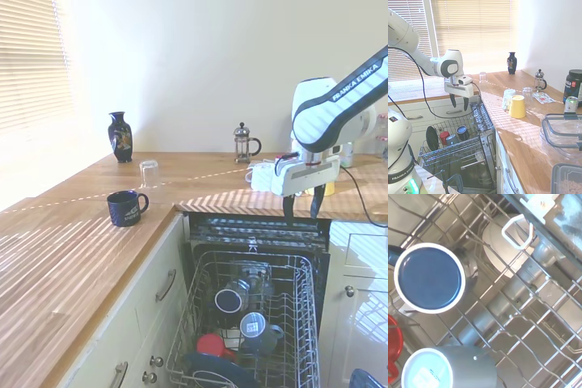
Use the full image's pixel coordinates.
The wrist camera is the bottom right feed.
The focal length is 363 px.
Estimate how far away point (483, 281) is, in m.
0.55
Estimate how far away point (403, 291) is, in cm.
44.6
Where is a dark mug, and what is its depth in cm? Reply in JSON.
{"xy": [429, 279], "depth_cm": 44.3}
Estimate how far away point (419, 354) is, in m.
0.45
